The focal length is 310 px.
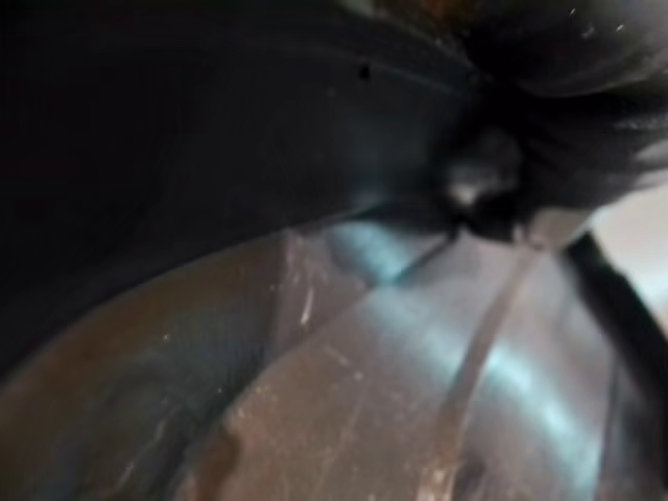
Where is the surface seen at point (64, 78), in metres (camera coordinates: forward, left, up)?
(0.037, 0.033, 0.021)

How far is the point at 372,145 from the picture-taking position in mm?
69

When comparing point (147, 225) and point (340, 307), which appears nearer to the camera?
point (147, 225)

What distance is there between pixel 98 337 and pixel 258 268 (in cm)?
2.9

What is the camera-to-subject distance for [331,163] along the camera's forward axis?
0.223 feet

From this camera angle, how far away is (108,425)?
0.163ft

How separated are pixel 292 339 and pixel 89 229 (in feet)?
0.14

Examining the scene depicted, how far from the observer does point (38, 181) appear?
0.138 feet

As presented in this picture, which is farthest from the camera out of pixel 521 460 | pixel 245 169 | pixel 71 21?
pixel 521 460

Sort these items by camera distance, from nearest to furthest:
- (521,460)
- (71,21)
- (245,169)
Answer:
(71,21) < (245,169) < (521,460)

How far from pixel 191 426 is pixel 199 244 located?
3.2 centimetres

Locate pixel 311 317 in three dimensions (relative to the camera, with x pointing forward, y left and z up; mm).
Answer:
(74, 8, -14)

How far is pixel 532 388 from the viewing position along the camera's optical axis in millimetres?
108

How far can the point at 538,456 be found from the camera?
0.325 ft

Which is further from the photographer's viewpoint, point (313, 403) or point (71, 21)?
point (313, 403)

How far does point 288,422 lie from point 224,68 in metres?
0.06

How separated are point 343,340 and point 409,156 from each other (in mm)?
48

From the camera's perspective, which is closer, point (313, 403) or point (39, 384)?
point (39, 384)

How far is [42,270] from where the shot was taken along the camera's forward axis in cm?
4.7

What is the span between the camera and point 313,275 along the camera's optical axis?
0.07m

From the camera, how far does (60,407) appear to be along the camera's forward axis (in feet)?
0.15

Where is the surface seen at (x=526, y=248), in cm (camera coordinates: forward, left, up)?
(12.1, -6.9, 0.4)
